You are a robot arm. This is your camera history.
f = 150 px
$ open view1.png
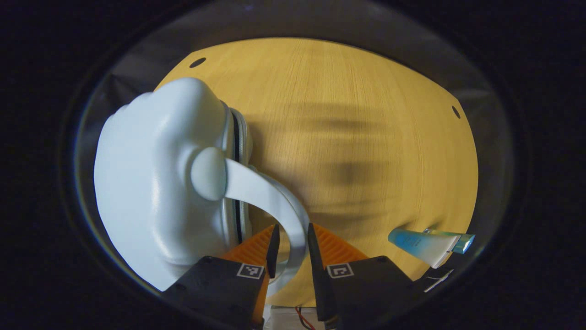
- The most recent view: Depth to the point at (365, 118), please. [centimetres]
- About 20.8 cm.
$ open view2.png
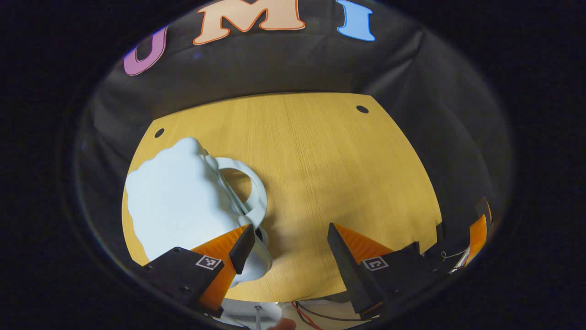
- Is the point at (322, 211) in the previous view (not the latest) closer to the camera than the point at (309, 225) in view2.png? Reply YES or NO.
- YES.
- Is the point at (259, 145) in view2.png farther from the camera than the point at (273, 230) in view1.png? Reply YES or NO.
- YES.
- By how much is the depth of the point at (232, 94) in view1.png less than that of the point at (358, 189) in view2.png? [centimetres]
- 11.5 cm.
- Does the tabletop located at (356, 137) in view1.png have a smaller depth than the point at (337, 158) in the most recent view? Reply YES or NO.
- YES.
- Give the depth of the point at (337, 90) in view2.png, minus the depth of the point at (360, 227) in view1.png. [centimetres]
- 31.5 cm.
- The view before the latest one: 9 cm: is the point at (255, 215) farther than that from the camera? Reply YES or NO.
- YES.
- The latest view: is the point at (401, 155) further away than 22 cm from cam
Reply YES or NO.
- YES.
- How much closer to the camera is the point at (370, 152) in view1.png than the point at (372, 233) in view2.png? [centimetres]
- 6.6 cm.
